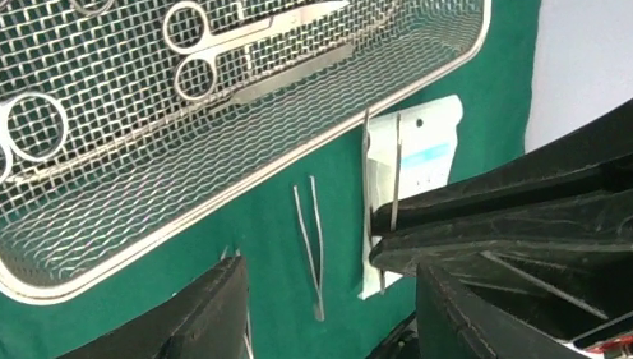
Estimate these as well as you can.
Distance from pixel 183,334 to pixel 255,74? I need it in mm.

Around 264mm

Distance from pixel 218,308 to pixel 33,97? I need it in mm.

Around 177mm

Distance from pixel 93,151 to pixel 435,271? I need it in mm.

Around 205mm

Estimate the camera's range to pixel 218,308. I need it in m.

Around 0.112m

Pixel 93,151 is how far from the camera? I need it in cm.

Around 27.3cm

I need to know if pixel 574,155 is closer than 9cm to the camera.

No

